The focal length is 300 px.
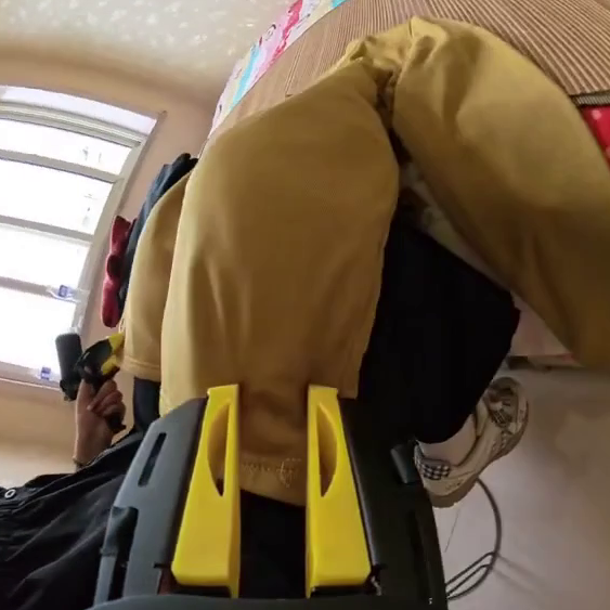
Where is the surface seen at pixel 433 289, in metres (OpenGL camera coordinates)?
(0.126, 0.020, -0.292)

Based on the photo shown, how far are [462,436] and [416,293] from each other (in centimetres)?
29.4

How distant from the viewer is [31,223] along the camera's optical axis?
1.465 metres

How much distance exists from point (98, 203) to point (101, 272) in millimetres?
595

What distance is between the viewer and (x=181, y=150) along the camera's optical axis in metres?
1.844

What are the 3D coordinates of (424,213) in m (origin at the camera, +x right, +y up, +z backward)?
(0.120, 0.097, -0.302)

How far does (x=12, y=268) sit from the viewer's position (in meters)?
1.371

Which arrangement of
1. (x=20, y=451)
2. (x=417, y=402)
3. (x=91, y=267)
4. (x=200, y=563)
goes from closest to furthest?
(x=200, y=563), (x=417, y=402), (x=20, y=451), (x=91, y=267)

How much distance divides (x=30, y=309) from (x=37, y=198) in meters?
0.767

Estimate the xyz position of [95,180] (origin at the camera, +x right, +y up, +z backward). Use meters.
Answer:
(-1.363, 0.961, -1.756)

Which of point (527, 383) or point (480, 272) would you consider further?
point (527, 383)

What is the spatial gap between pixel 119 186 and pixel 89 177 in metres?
0.266

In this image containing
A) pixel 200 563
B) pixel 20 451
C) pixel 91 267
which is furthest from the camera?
pixel 91 267

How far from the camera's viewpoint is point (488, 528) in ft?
1.833

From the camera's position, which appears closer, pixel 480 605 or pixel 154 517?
pixel 154 517

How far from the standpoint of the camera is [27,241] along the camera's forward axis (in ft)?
4.760

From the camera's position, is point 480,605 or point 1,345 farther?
point 1,345

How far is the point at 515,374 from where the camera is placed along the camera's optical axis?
685 millimetres

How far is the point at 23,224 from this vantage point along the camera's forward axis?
1.431 m

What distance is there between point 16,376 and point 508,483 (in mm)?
2301

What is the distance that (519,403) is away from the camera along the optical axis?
489 mm

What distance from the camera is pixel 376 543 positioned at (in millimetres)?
54

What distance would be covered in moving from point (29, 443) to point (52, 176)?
5.724ft
